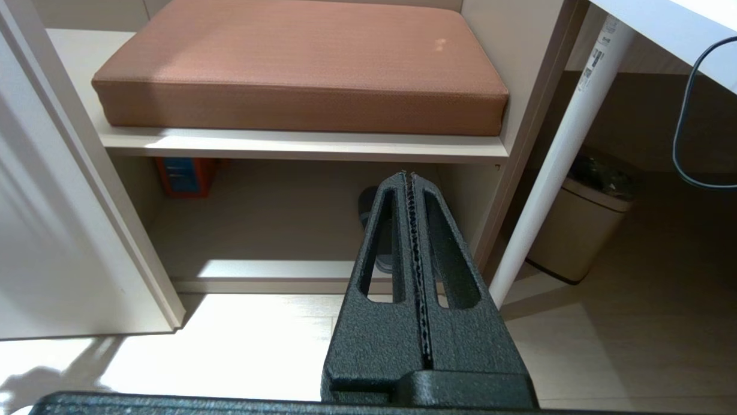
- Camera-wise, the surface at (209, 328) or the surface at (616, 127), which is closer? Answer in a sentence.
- The surface at (209, 328) and the surface at (616, 127) differ in depth, and the closer of them is the surface at (209, 328).
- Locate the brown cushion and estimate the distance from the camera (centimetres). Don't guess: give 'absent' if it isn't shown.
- (301, 62), 67cm
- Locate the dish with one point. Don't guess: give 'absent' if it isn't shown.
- absent
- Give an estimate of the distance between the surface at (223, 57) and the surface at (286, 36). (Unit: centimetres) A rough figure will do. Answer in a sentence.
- The distance from the surface at (223, 57) to the surface at (286, 36) is 14cm.
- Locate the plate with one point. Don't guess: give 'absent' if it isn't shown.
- absent
